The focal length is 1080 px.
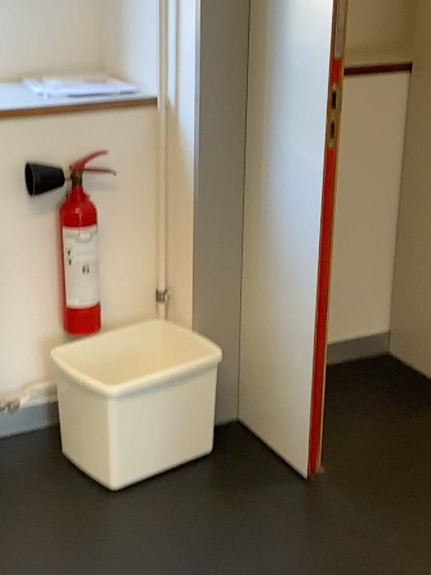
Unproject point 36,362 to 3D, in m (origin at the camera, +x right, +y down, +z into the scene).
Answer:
(-0.50, 0.21, 3.02)

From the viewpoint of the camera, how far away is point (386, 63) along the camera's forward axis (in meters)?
3.62

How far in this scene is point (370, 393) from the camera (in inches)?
138

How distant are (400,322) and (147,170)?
3.51 feet

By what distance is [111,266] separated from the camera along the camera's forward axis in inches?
125

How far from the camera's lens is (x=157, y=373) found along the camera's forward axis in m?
2.89

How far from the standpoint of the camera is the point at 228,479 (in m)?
2.96

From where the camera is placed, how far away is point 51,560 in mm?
2584

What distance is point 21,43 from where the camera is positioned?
3289 millimetres

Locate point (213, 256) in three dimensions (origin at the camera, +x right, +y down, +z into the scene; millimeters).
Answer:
(-6, -87, 3022)

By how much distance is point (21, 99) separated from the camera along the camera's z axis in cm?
296

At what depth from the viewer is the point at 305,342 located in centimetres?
292

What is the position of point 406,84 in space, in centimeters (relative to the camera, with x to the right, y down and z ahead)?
(61, -65, 346)
